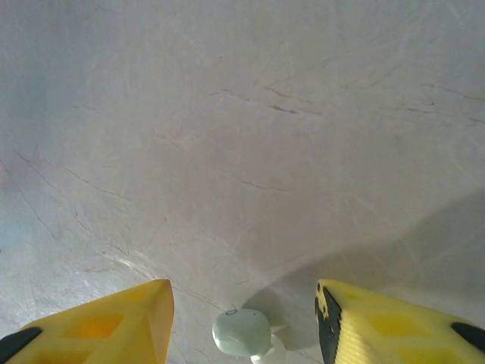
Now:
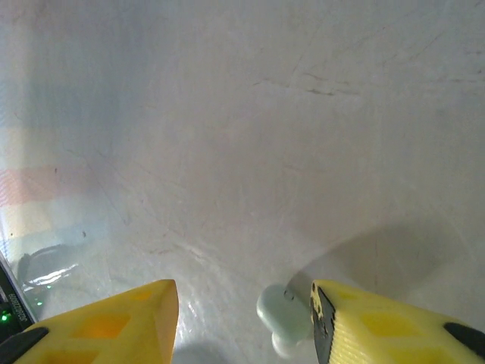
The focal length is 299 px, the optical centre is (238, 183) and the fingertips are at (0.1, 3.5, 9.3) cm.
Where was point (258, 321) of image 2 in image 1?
[212, 342]
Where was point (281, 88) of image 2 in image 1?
[241, 101]
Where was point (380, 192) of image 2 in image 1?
[340, 213]
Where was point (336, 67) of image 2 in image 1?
[299, 85]
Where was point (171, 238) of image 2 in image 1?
[112, 255]
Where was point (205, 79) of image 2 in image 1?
[155, 83]
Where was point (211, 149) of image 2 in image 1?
[161, 160]
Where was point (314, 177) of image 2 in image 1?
[274, 195]
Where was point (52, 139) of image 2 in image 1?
out of view
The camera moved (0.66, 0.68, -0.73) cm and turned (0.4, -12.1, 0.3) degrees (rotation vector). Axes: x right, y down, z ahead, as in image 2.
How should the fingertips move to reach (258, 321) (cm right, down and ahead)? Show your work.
Match in image 1: (212, 342)
Lens distortion: small
Without the rotation = (212, 342) rotated by (-0.4, 12.1, -0.3) degrees = (276, 345)
Shift in y = 345 - 321 = 24 px
Pixels from centre = 345 - 183 = 162 px
Depth = (focal length * move down - pixels from centre * move ahead) / shift = (299 * 0.68 - 162 * (-0.73)) / 24 = (203.32 - (-118.26)) / 24 = 321.58 / 24 = 13.4 cm
Right of the camera = (x - centre x) * depth / focal length = (258 - 238) * 13.4 / 299 = 0.9 cm
Down from the camera = (y - centre y) * depth / focal length = (321 - 183) * 13.4 / 299 = 6.2 cm
From the fingertips = (right, down, depth) - fingertips = (0.9, 6.2, 13.4) - (0.1, 3.5, 9.3) = (0.8, 2.7, 4.1) cm
Between the fingers? no
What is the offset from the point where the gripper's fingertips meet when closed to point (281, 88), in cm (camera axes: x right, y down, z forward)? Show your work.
Match in image 1: (241, 101)
Lens distortion: small
Without the rotation = (241, 101) rotated by (-0.4, 12.1, -0.3) degrees = (305, 101)
Shift in x = 305 - 281 = 24 px
Pixels from centre = 305 - 238 = 67 px
Depth = (focal length * move right - pixels from centre * move ahead) / shift = (299 * 0.66 - 67 * (-0.73)) / 24 = (197.34 - (-48.91)) / 24 = 246.25 / 24 = 10.3 cm
Right of the camera = (x - centre x) * depth / focal length = (281 - 238) * 10.3 / 299 = 1.5 cm
Down from the camera = (y - centre y) * depth / focal length = (88 - 183) * 10.3 / 299 = -3.3 cm
From the fingertips = (right, down, depth) - fingertips = (1.5, -3.3, 10.3) - (0.1, 3.5, 9.3) = (1.4, -6.8, 1.0) cm
Between the fingers? no
